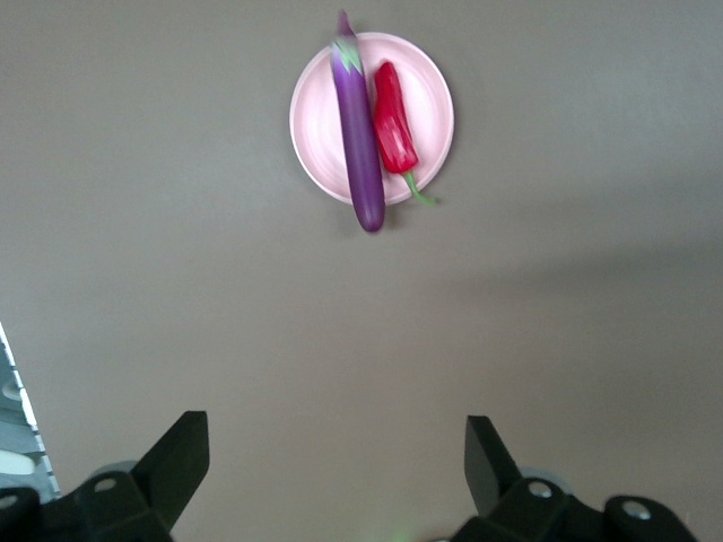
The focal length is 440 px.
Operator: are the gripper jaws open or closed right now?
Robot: open
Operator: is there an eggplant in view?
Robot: yes, there is
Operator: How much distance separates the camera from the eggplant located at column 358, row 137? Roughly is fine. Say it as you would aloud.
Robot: four hundred ninety-seven millimetres
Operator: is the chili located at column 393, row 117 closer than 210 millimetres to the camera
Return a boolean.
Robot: false
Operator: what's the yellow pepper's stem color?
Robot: The pepper is red, not yellow, and its stem is green.
